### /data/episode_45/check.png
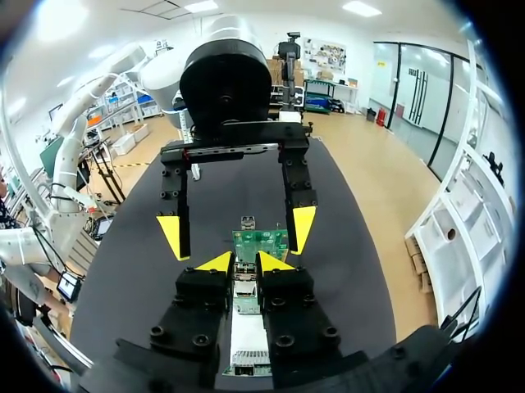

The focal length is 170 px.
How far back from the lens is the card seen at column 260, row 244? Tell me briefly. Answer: It's roughly 20.6 centimeters from the lens.
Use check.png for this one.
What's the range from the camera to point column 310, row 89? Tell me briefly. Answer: Somewhere near 315.2 centimeters.
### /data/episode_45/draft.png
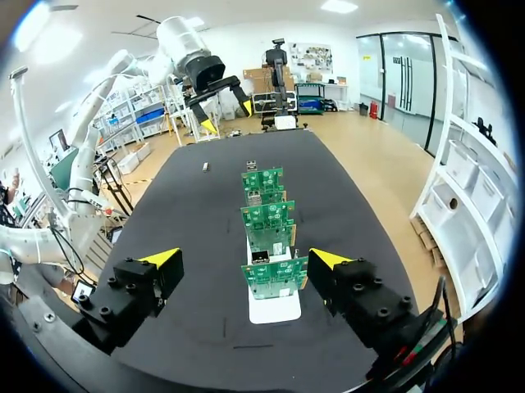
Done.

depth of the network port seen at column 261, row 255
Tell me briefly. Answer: Estimated at 14.6 centimeters.
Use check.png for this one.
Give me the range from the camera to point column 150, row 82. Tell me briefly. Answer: Its depth is about 20.8 centimeters.
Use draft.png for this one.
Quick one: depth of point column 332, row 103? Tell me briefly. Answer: 338.1 centimeters from the camera.
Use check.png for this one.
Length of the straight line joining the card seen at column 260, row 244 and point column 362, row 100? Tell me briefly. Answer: Roughly 487.3 centimeters.
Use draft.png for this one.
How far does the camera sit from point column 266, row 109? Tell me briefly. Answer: Somewhere near 318.8 centimeters.
